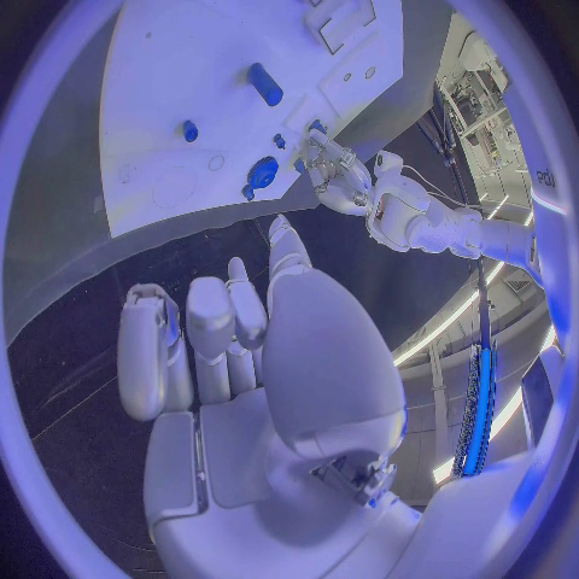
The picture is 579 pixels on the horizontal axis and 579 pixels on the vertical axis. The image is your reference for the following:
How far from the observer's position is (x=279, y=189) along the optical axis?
392mm

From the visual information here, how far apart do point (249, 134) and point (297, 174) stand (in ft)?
0.707

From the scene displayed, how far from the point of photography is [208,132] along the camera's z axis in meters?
0.129

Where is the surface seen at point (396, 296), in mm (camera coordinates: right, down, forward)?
(774, 36, 964)

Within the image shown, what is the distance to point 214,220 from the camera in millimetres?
317

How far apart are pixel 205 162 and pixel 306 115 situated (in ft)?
0.524

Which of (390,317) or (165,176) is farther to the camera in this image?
(390,317)

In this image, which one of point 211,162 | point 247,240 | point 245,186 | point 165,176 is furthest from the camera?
point 247,240

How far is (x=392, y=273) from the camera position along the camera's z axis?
930 millimetres

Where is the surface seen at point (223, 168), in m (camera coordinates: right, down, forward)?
(-0.089, -0.145, 0.207)

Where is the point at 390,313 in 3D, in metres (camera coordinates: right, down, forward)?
(0.752, 0.133, 1.002)

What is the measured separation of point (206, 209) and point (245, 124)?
151mm

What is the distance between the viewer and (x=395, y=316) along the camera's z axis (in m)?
1.001

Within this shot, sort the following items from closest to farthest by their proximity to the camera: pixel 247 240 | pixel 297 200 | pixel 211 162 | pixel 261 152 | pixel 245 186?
1. pixel 211 162
2. pixel 261 152
3. pixel 245 186
4. pixel 297 200
5. pixel 247 240

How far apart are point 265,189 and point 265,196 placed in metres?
0.028

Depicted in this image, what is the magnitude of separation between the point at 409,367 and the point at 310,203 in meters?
2.840

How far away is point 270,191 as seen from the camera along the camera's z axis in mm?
367

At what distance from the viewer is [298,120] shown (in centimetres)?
19.4

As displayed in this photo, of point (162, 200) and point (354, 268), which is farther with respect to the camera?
point (354, 268)

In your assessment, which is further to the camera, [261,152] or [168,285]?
[168,285]

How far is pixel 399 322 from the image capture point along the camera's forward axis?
1005 mm

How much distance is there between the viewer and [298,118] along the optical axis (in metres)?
0.192

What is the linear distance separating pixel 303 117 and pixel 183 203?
0.690 ft
